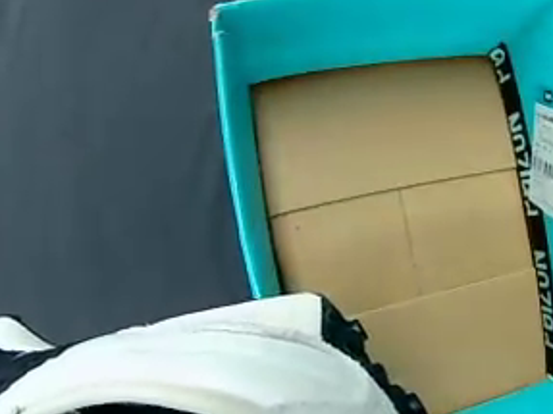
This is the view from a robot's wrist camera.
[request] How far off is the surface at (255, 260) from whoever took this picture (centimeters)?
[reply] 26.2
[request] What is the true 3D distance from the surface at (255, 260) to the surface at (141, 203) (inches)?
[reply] 8.0
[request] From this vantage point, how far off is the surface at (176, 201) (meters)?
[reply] 0.412
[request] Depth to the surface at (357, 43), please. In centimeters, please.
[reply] 35.3
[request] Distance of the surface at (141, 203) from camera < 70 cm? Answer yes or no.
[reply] Yes.
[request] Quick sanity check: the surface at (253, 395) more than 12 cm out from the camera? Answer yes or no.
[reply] No.
